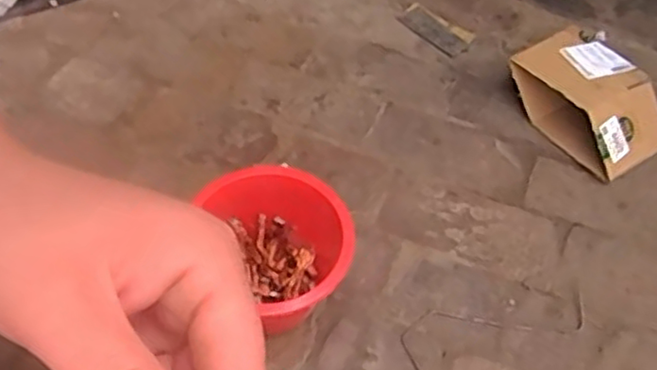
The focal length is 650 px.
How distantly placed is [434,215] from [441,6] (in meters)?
0.482

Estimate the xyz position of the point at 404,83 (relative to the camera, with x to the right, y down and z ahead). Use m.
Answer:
(0.123, -0.163, 1.047)

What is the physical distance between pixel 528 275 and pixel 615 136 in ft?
0.818

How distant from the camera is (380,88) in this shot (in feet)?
3.382

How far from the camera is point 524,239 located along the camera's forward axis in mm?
857

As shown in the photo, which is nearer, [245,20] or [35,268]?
[35,268]

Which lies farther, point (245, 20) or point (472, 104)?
point (245, 20)

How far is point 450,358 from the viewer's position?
745 millimetres

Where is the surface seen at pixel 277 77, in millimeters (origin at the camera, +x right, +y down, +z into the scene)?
(-80, -171, 1040)

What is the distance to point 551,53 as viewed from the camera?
98.3 cm

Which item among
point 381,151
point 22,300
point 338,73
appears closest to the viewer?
point 22,300

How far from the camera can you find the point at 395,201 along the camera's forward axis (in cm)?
89.7

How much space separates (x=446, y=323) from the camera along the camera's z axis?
2.528 ft

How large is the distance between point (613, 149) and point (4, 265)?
34.46 inches

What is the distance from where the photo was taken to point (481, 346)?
75.4cm

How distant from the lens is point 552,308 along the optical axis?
79.1 cm

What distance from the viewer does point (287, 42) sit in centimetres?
109.1

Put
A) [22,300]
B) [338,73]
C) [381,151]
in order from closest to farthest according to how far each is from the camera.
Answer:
[22,300] → [381,151] → [338,73]

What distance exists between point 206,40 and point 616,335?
760mm

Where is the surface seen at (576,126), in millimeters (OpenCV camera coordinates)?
(353, -84, 922)

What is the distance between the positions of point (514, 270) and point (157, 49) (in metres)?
0.657

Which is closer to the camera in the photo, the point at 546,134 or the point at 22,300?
the point at 22,300

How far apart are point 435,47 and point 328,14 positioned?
194mm
